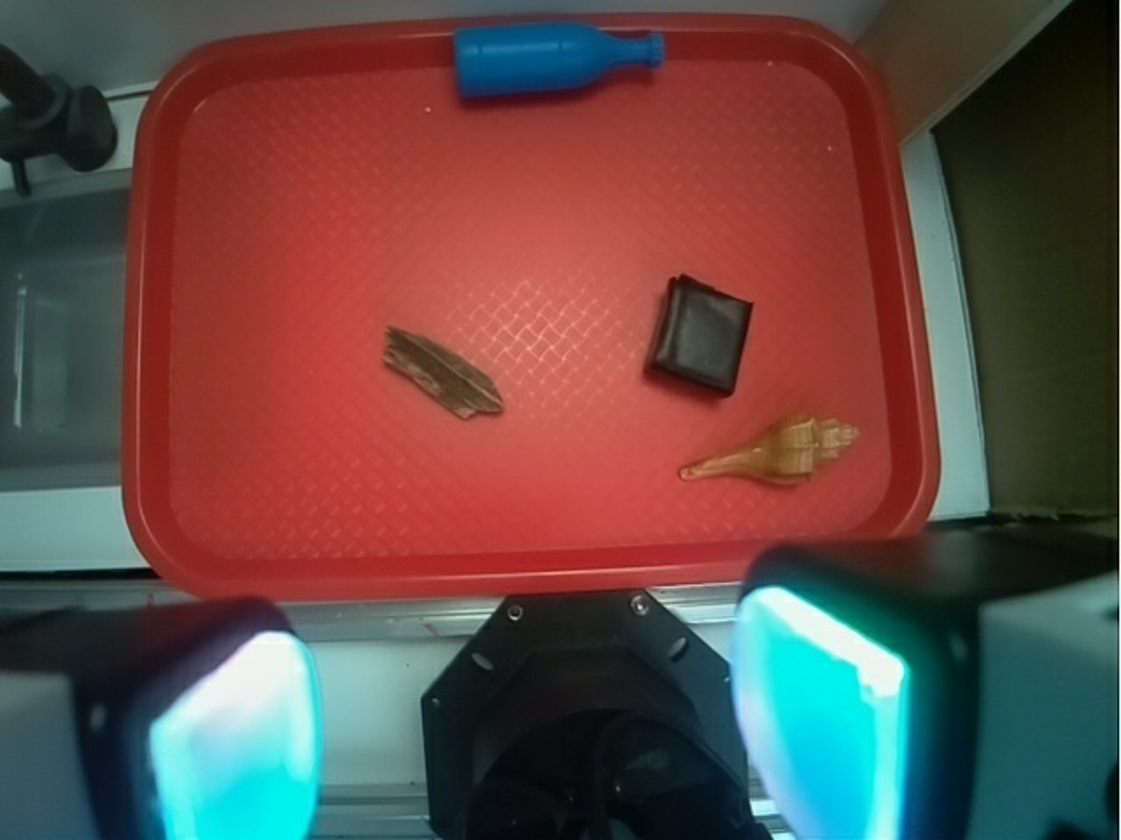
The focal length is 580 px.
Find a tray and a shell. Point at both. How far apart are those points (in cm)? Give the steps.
Tray: at (282, 226), depth ≈ 30.0 cm
Shell: at (780, 450), depth ≈ 27.3 cm
Offset across the image ≈ 27.6 cm
Depth offset = 30.0 - 27.3 = 2.7 cm
Straight-line distance = √(offset across the image² + depth offset²) = √(27.6² + 2.7²) = 27.7 cm
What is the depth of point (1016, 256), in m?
0.266
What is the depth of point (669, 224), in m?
0.305
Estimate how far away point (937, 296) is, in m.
0.305
